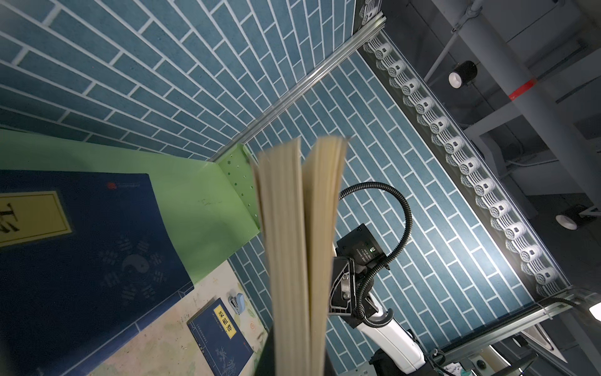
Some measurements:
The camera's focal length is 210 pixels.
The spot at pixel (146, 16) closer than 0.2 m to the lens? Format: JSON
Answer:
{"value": false}
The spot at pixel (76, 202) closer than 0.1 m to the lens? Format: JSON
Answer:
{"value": false}
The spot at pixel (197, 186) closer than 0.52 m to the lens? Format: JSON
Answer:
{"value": true}
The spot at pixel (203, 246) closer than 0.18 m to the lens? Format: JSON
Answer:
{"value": false}
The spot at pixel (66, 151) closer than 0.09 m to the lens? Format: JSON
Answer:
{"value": false}
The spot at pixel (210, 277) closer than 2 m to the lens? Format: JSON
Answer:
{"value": true}
